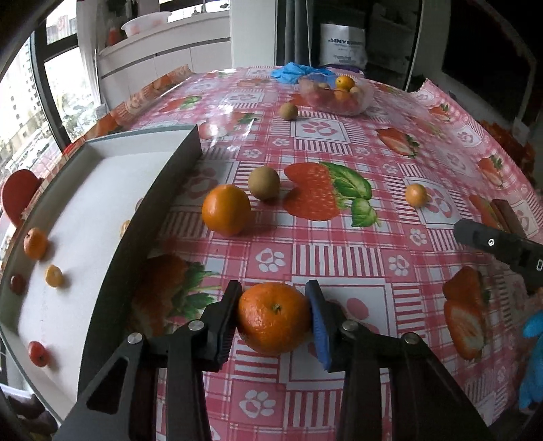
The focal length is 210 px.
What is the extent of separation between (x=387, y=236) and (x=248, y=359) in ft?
0.455

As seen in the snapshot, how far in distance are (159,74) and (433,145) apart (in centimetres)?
167.1

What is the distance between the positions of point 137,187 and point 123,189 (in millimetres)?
21

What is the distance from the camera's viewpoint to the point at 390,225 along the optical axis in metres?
0.161

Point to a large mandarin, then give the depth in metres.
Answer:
(273,318), 0.087 metres

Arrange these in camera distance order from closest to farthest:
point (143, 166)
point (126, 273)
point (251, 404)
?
point (251, 404)
point (126, 273)
point (143, 166)

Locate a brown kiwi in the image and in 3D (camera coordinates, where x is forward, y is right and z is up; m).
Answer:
(264, 182), at (0.159, -0.007, 0.038)

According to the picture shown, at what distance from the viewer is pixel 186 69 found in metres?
0.469

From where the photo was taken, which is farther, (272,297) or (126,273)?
(126,273)

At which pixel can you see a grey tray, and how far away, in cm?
(142, 217), 12.8 cm

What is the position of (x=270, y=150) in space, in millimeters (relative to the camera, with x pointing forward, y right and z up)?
(219, -3, 90)

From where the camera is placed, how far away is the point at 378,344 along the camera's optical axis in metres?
0.066

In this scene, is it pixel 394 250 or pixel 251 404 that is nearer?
pixel 251 404

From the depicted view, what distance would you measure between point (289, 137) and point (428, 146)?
0.792 ft

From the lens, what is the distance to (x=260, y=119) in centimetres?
26.7

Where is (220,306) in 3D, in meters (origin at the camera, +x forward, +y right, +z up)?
(0.093, -0.025, -0.035)

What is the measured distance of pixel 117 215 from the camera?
0.526 ft

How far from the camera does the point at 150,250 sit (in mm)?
144

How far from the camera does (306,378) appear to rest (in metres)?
0.098

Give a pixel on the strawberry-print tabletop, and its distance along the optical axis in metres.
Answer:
[339, 244], 0.150 metres

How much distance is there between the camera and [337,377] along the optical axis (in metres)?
0.097
